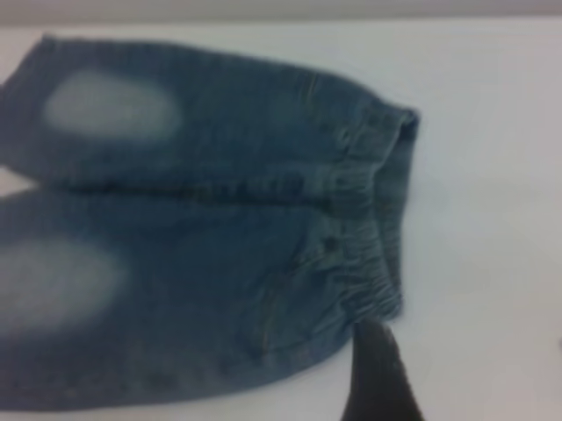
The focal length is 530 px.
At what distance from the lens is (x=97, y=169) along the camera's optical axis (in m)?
0.59

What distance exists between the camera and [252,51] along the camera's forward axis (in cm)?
65.6

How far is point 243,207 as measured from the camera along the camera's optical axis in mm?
531

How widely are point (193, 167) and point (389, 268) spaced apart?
0.23 metres

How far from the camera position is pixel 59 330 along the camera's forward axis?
482 millimetres

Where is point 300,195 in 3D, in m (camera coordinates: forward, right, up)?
(0.528, 0.024, 0.021)

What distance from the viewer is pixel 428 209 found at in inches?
19.90

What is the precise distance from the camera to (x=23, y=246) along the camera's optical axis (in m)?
0.54

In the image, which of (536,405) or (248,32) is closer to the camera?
(536,405)

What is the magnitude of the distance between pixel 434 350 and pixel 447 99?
276 millimetres

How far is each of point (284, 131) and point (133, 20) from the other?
1.143 feet

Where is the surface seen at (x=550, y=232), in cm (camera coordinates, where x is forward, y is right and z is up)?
(47.6, 24.2, -1.5)

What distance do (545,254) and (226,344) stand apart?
286 mm

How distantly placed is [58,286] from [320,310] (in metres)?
0.25

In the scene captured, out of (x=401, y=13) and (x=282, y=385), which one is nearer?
(x=282, y=385)

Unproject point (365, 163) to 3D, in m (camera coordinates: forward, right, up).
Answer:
(0.539, 0.090, 0.053)

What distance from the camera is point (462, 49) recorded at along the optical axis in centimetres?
60.9

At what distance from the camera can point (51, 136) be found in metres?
0.62

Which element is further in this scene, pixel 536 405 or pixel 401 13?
pixel 401 13

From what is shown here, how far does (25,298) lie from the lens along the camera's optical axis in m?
0.51

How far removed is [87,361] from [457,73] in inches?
18.76
